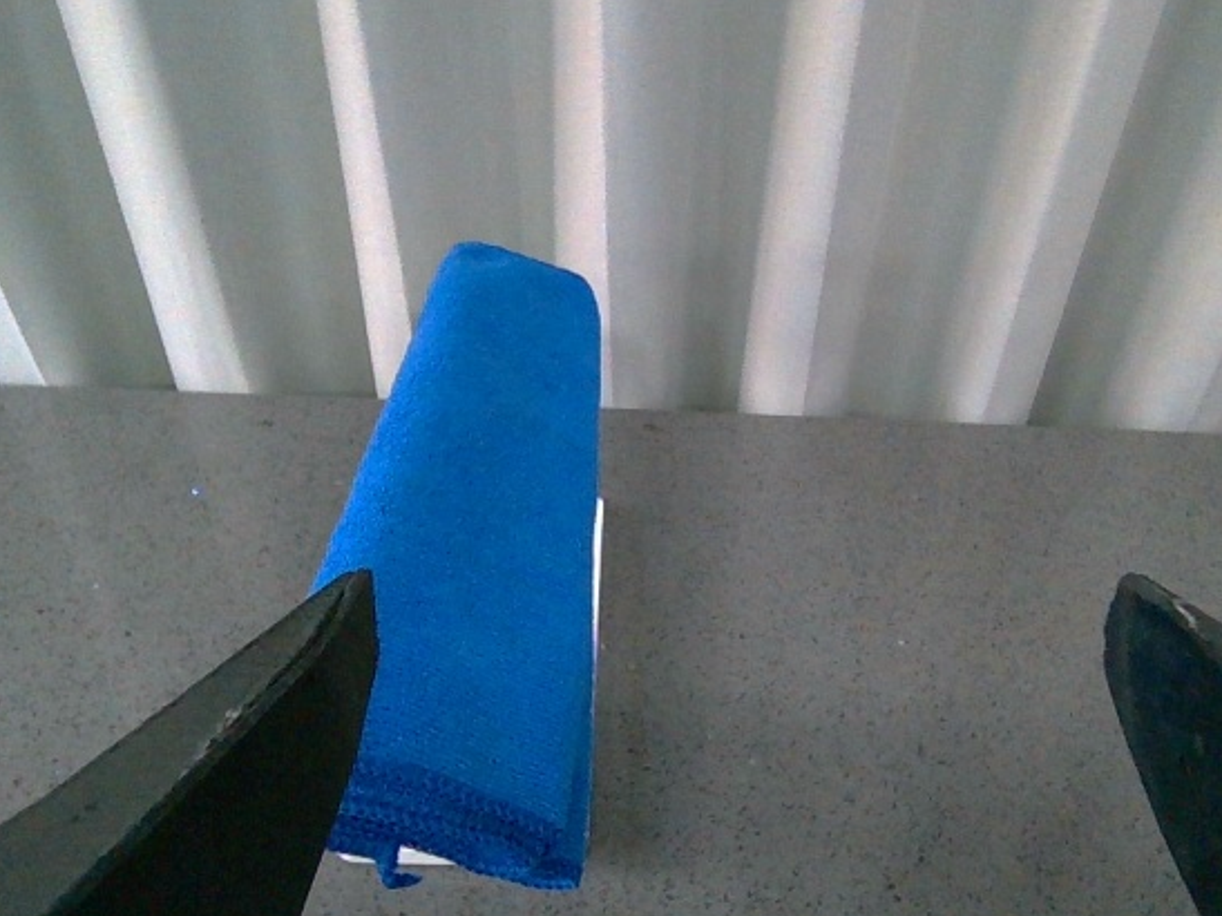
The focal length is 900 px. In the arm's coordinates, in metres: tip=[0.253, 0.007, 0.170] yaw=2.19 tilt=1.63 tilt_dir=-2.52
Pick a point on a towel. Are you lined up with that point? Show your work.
Towel: pixel (465, 519)
Spot straight below the gripper: below the picture
Offset right in the picture: about -0.066 m
Offset up in the picture: about 0.167 m
Picture right, in the arm's axes = (cos(yaw), sin(yaw)) = (cos(2.19), sin(2.19)) = (-0.580, 0.814)
Picture up, in the arm's axes = (-sin(yaw), cos(yaw)) = (-0.814, -0.580)
Move = offset right * picture right + offset up * picture up = -0.066 * (-0.580, 0.814) + 0.167 * (-0.814, -0.580) = (-0.098, -0.151) m
Target = tip + move = (0.253, 0.007) + (-0.098, -0.151) = (0.155, -0.144) m
Distance to move = sqrt((-0.098)^2 + (-0.151)^2) = 0.180 m
Lined up (within 0.02 m)? 0.180 >= 0.02, so no
